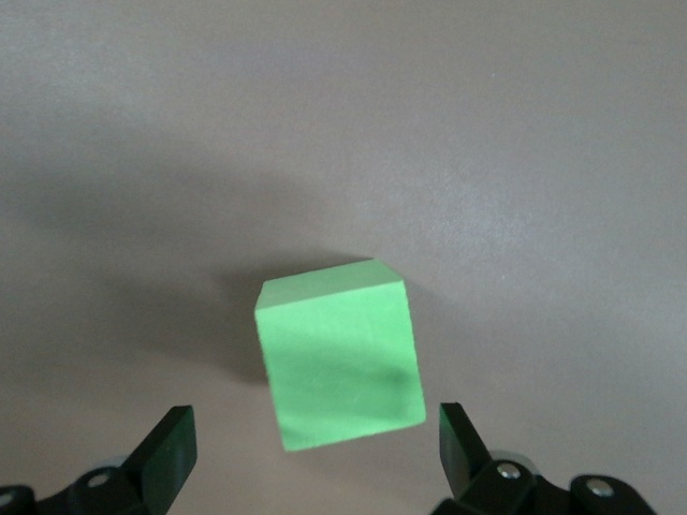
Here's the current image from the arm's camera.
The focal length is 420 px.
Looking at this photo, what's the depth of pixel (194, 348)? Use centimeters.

21.3

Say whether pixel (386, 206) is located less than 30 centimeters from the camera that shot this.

Yes.

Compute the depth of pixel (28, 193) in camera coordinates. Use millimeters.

196

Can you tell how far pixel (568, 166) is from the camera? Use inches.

8.5

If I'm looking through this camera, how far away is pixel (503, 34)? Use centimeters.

20.4

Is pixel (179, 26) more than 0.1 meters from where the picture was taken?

Yes.

